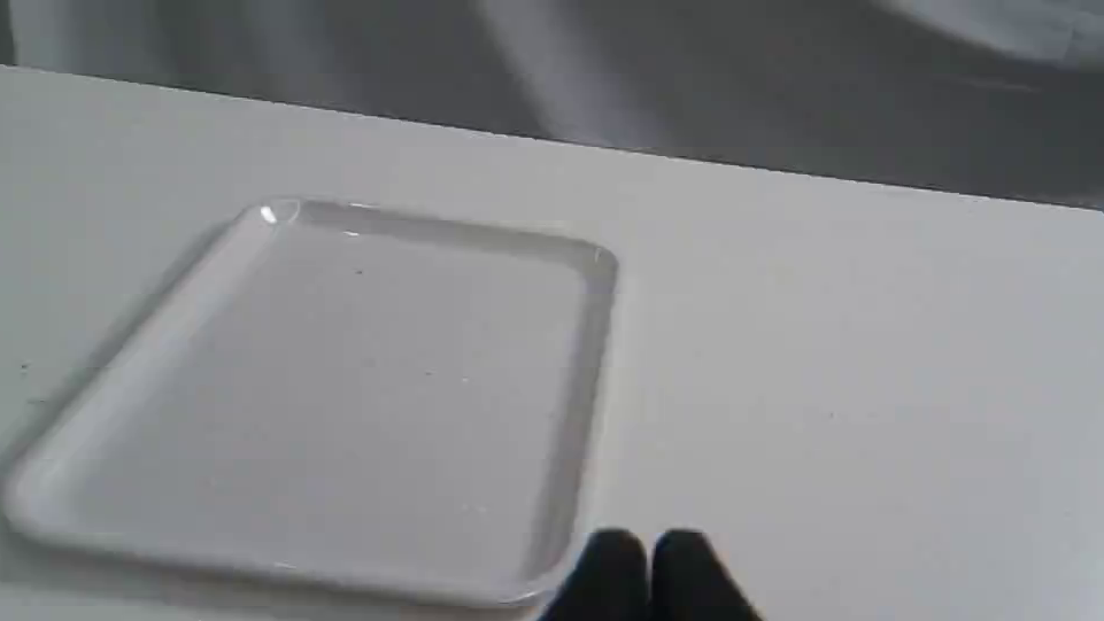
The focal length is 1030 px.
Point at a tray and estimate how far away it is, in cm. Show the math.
Pixel: (329, 428)
Edge pixels: (109, 363), (594, 428)
Size in the image = sqrt((594 - 109)^2 + (428 - 363)^2) = 489 px
Actual size ≈ 17.8 cm
Distance = focal length * actual size / size in the image = 1030 * 17.8 / 489 = 37.5 cm
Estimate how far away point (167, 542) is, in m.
0.312
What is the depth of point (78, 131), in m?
0.537
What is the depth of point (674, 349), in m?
0.457
